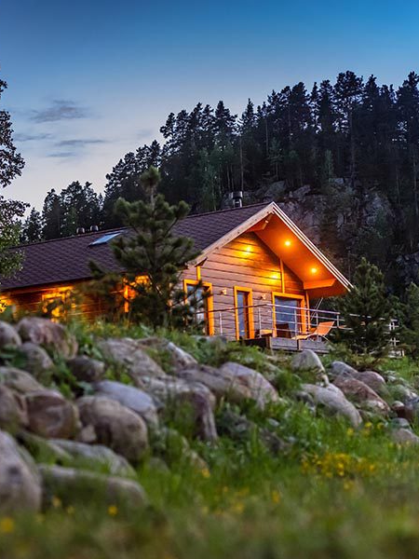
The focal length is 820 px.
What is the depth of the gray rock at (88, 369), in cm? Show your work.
Edge pixels: (66, 362), (104, 373)
Actual size ≈ 34.1 cm
Size in the image = √((104 − 66)² + (373 − 362)²) = 40 px
Distance from the camera = focal length × actual size / size in the image = 820 × 34.1 / 40 = 699.0 cm
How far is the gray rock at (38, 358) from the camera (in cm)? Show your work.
Edge pixels: (20, 346), (52, 373)
Actual size ≈ 33.7 cm
Size in the image = √((52 − 20)² + (373 − 346)²) = 42 px
Distance from the camera = focal length × actual size / size in the image = 820 × 33.7 / 42 = 658.0 cm
